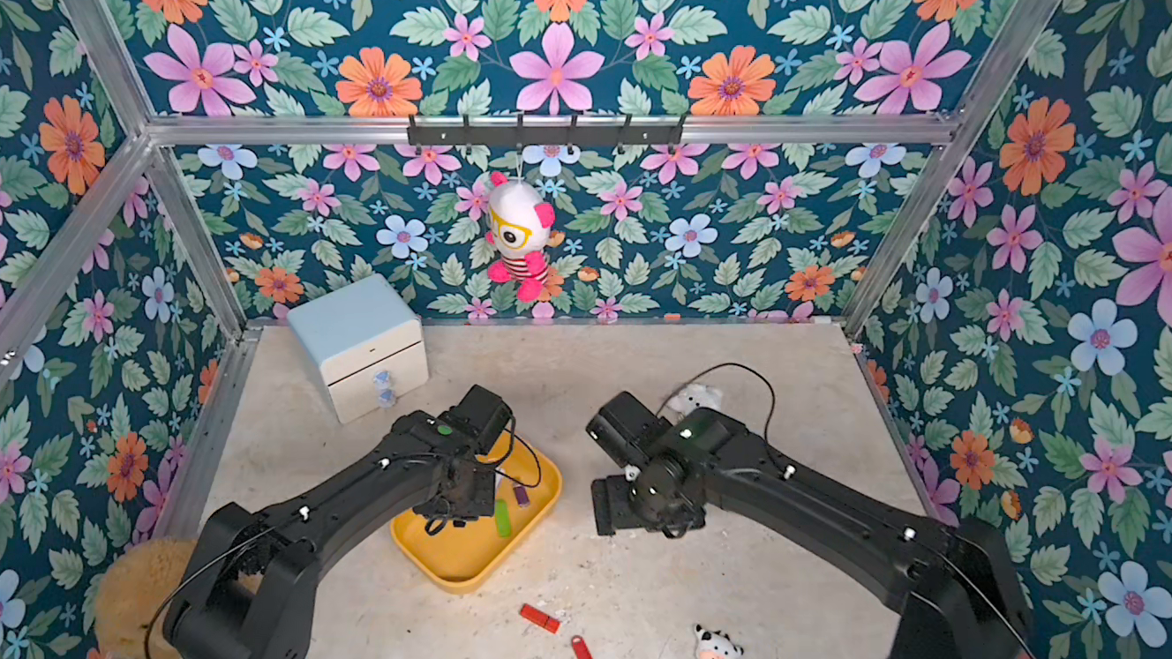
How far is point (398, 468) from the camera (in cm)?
58.9
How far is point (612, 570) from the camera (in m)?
0.92
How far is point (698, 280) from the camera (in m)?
1.20
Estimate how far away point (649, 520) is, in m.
0.74
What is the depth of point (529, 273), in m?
1.05
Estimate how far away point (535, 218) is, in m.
0.98
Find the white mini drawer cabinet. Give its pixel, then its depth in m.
(356, 331), 1.002 m
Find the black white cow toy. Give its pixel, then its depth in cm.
(717, 648), 82.9 cm
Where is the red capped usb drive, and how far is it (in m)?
(552, 625), 0.872 m
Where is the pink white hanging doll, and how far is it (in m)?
(522, 234), 0.990 m
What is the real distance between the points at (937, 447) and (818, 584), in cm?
33.5
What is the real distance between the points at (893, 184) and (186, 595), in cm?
113.6
